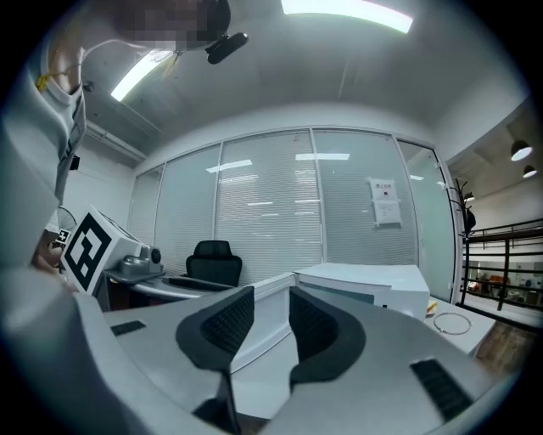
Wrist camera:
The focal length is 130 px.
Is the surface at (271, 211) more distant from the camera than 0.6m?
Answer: Yes.
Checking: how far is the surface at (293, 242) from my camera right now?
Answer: 1.141m.
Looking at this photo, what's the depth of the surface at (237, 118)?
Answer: 1.453m.
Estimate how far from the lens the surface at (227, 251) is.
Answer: 1.107m.
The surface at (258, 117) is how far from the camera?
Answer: 1.399m.
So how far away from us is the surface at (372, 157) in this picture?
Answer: 1.113m.
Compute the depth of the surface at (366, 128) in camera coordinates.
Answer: 1.139m.
